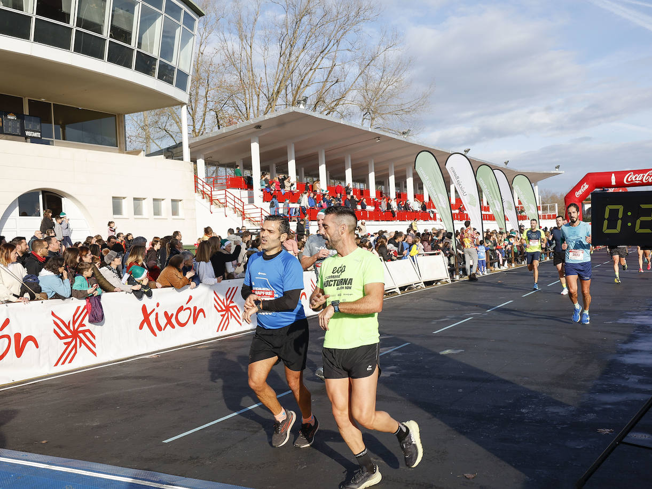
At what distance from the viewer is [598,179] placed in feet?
89.1

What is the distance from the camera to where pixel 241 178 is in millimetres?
31014

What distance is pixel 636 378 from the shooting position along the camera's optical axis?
6.37m

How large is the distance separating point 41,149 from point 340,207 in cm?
1862

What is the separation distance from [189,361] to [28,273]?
3.49 meters

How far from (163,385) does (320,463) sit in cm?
354

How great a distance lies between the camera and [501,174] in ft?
97.6

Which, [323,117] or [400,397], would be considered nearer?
[400,397]

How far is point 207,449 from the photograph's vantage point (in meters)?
4.92

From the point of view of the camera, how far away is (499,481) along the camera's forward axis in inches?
154

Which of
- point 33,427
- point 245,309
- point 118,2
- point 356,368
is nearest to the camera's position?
point 356,368

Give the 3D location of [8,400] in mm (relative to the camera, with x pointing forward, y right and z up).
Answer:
(7122, -3878, -1907)

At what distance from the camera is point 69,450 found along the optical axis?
5.12 meters

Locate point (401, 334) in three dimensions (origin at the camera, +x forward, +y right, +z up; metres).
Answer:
(10.12, 1.32, -1.59)

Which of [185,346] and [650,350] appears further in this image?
[185,346]

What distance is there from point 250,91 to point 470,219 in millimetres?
27479

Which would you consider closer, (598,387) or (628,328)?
(598,387)

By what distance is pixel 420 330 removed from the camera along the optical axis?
1047cm

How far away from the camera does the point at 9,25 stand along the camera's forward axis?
18.5m

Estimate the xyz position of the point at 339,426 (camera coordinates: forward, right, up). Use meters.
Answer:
(3.94, 0.09, -1.25)

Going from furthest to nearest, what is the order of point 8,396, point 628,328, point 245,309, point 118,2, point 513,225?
point 513,225 > point 118,2 > point 628,328 > point 8,396 > point 245,309

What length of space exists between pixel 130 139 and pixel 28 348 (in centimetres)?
4036

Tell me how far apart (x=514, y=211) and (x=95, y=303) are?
24.8m
